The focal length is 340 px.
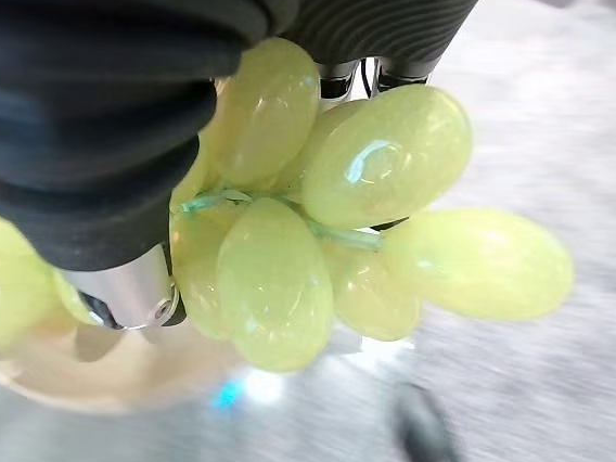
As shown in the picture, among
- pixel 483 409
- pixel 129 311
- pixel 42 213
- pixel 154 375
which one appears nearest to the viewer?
pixel 42 213

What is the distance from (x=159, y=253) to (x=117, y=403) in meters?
0.079

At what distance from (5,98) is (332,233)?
73 millimetres

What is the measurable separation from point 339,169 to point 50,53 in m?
0.060

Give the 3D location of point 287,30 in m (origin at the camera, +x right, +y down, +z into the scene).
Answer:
(-0.005, -0.051, 0.088)

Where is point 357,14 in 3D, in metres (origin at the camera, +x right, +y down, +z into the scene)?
(0.012, -0.052, 0.085)

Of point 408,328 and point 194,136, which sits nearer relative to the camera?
point 194,136

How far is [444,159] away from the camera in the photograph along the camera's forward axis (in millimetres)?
84

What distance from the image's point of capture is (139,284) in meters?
0.077

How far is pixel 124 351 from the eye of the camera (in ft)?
0.409

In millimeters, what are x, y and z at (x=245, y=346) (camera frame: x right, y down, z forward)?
(-15, 28, 82)

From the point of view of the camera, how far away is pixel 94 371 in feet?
0.404

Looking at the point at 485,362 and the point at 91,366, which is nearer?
the point at 91,366

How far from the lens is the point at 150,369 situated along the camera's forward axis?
121 millimetres

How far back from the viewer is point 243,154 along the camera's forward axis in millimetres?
90

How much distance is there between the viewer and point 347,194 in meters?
0.085

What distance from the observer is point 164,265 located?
82 mm

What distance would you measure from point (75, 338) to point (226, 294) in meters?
0.083

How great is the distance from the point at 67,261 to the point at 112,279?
0.034 ft

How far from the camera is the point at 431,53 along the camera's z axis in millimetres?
102

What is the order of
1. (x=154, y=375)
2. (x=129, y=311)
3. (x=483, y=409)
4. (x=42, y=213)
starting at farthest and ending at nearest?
(x=483, y=409) > (x=154, y=375) > (x=129, y=311) > (x=42, y=213)

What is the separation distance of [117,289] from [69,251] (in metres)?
0.016

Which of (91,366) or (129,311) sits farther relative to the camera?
(91,366)
